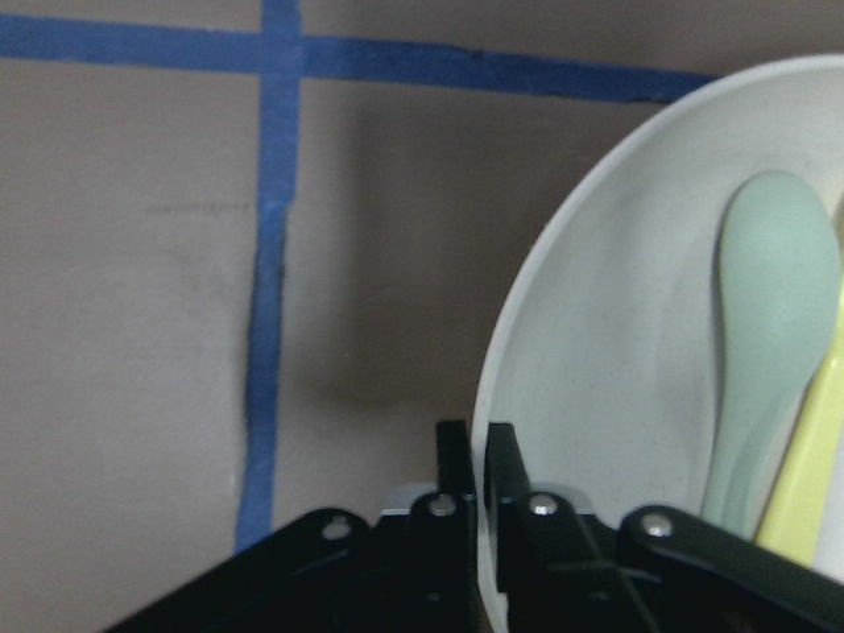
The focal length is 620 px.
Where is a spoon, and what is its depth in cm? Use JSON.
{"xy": [778, 260], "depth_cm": 16.6}
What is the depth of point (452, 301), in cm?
17.8
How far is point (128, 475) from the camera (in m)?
0.170
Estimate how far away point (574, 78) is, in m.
0.175
